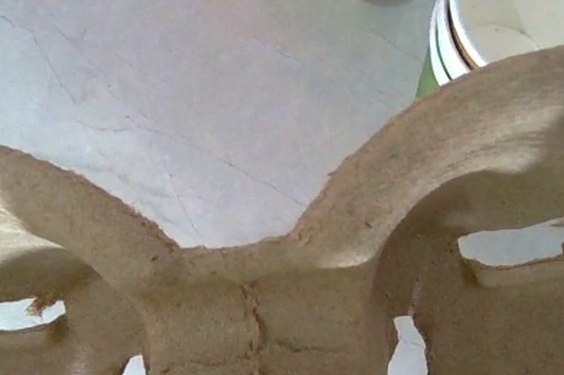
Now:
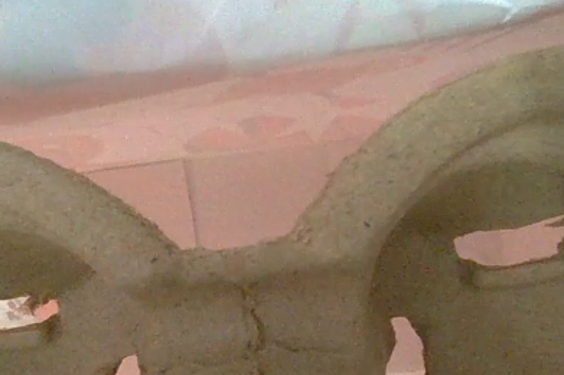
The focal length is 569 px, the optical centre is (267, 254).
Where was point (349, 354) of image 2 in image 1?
moved
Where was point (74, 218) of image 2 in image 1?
moved
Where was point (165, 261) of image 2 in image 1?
moved
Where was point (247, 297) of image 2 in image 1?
moved
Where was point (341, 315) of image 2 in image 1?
moved
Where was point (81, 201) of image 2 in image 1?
moved
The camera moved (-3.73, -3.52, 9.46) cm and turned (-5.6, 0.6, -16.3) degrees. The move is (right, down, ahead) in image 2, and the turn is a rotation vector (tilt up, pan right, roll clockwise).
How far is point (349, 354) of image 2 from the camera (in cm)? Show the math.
Match in image 1: it moved, so can't triangulate
Estimated depth ≈ 7.0 cm
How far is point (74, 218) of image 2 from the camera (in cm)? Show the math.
Match in image 1: it moved, so can't triangulate
Estimated depth ≈ 6.7 cm
